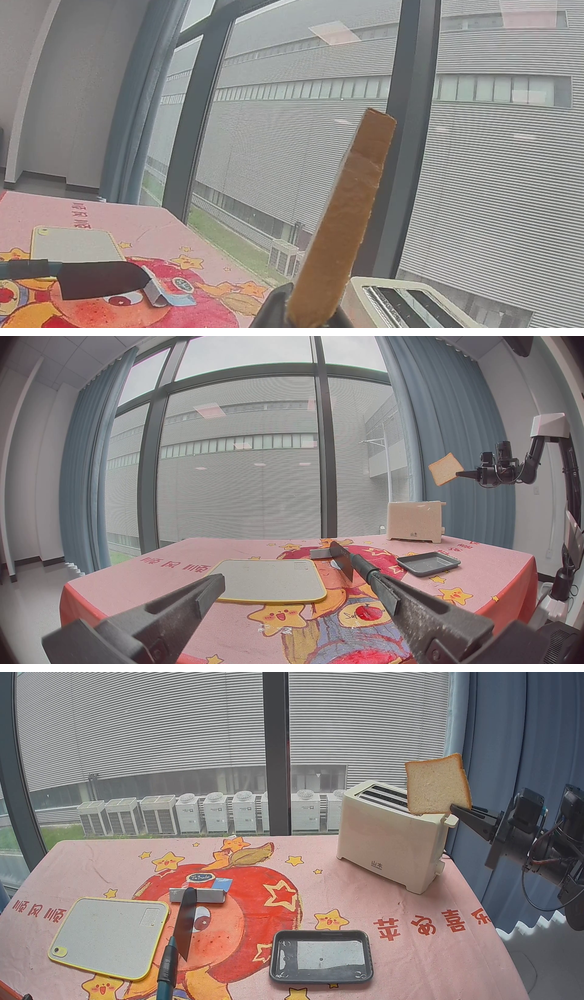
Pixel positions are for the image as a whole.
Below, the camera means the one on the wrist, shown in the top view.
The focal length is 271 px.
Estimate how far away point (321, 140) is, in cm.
103.5
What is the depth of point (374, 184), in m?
0.079
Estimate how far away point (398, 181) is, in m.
0.717
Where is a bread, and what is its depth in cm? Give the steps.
Pixel: (343, 220)
Endpoints: (321, 219), (364, 234)
Apparent size = √((364 - 321)² + (234 - 219)²) = 46 px
Physical size ≈ 1.2 cm
Depth = focal length × physical size / apparent size = 271 × 1.2 / 46 = 7.1 cm
